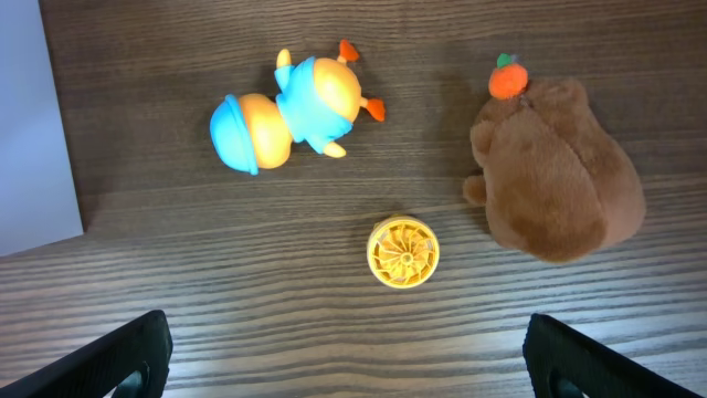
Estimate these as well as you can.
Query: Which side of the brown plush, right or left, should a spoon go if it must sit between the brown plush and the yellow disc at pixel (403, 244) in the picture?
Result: left
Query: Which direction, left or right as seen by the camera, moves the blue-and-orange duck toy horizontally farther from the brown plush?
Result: left
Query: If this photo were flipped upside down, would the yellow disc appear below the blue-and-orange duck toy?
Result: no
